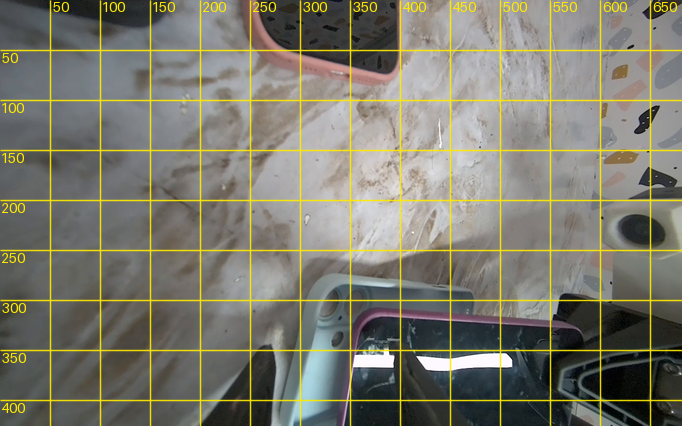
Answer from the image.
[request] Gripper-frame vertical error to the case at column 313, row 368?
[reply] Shift 0.025 m down to line up.
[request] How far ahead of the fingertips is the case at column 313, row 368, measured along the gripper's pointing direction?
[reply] Roughly 0.015 m ahead of the tips.
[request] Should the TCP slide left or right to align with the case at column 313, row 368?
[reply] From what I can see, left.
